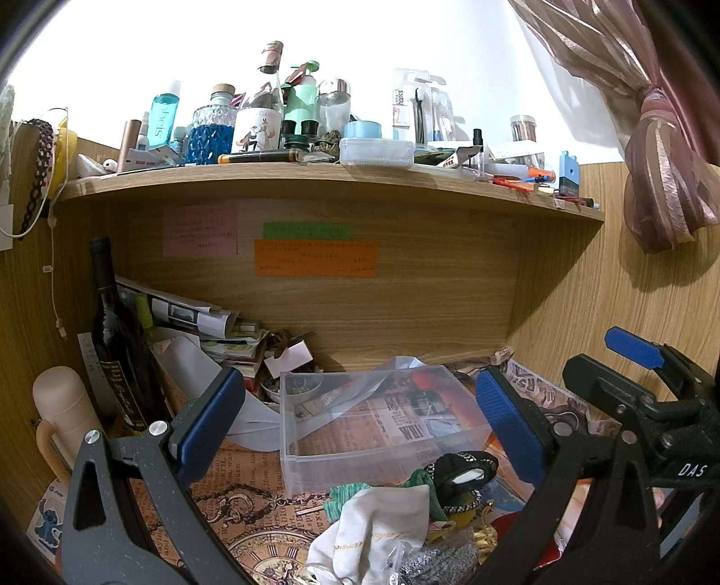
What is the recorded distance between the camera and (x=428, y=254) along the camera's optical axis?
0.486 metres

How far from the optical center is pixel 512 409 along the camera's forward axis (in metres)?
0.078

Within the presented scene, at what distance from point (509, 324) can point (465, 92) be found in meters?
0.514

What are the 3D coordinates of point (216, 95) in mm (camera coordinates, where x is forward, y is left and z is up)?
(229, 166, 225)

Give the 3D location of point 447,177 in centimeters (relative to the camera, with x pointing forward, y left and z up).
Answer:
(24.1, -8.4, 10.9)

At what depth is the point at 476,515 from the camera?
207mm

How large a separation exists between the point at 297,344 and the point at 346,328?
108 millimetres

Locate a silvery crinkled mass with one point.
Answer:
(431,562)

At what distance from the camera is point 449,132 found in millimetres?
400

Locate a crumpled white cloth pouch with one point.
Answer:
[374,535]

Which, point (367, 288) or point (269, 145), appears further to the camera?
point (367, 288)

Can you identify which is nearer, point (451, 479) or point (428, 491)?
point (428, 491)

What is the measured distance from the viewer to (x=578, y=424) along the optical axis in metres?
0.324

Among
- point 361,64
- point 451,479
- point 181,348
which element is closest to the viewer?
point 451,479

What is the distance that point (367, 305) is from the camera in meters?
0.489

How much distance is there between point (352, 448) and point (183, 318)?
0.926 ft

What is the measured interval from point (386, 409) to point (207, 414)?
0.386m

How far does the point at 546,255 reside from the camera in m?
0.437

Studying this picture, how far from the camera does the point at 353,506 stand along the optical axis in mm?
161
